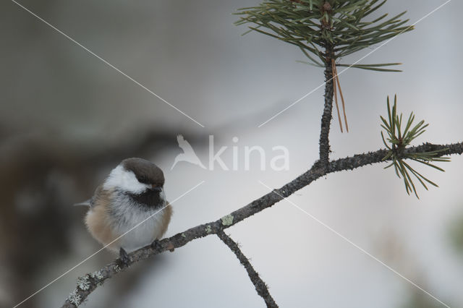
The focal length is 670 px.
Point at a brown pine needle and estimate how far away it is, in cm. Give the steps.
Pixel: (336, 92)
Edges: (332, 58), (341, 131)
Span in the image = √((341 − 332)² + (131 − 58)²) = 74 px
Real span ≈ 4.3 cm
Depth = focal length × real span / span in the image = 670 × 4.3 / 74 = 38.9 cm
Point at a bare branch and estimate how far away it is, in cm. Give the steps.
Pixel: (326, 108)
Edges: (323, 164), (329, 45)
Span in the image = √((329 − 323)² + (164 − 45)²) = 119 px
Real span ≈ 6.9 cm
Depth = focal length × real span / span in the image = 670 × 6.9 / 119 = 38.8 cm
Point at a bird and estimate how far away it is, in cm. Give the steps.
Pixel: (129, 207)
Edges: (112, 250), (148, 160)
Span in the image = √((148 − 112)² + (250 − 160)²) = 97 px
Real span ≈ 7.6 cm
Depth = focal length × real span / span in the image = 670 × 7.6 / 97 = 52.5 cm
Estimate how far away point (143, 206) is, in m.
0.522
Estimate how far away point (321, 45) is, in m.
0.394
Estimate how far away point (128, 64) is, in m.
0.664
